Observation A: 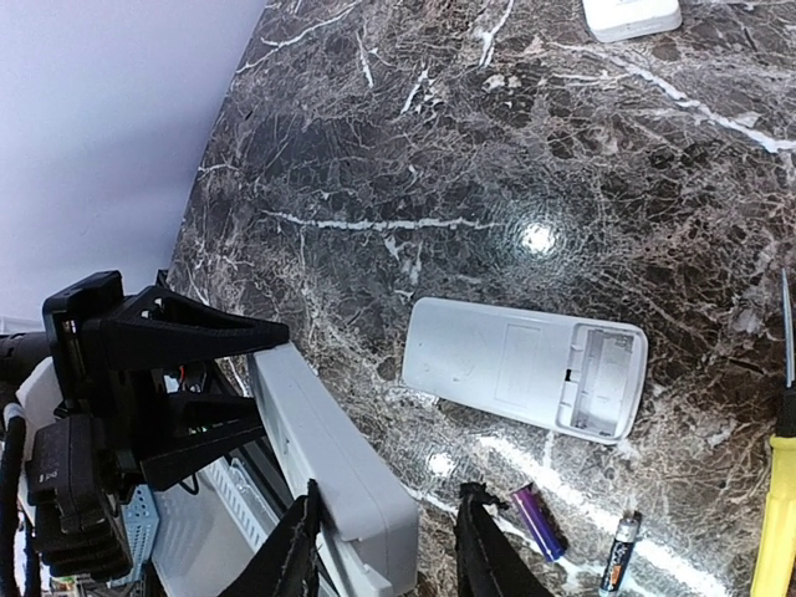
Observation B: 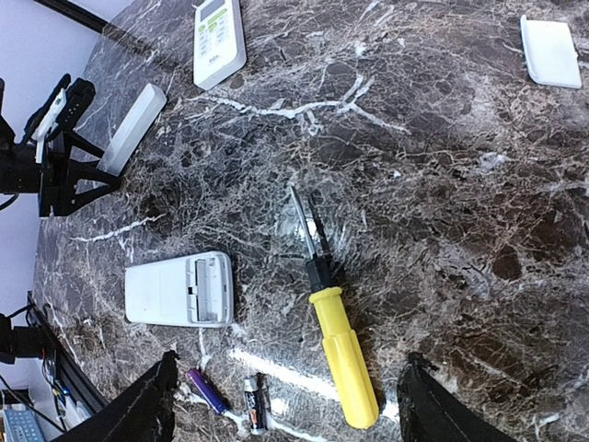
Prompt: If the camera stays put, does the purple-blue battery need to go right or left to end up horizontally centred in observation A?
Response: Left.

